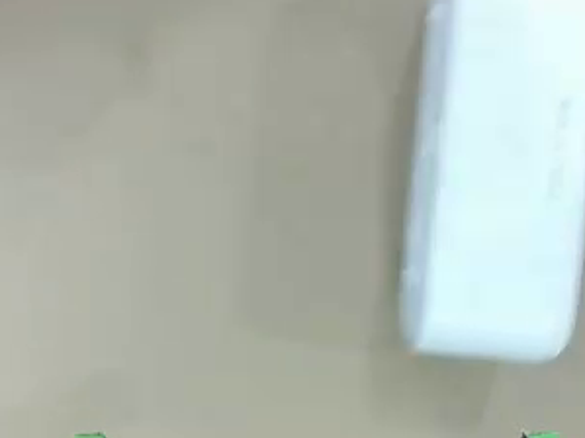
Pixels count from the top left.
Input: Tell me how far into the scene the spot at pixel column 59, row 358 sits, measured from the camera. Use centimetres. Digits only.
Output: 27.4
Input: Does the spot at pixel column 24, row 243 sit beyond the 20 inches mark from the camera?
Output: No
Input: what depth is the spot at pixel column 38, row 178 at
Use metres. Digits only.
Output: 0.261
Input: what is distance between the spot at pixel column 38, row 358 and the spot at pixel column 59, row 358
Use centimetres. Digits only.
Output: 1.0
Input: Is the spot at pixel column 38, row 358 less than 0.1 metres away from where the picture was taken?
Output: No
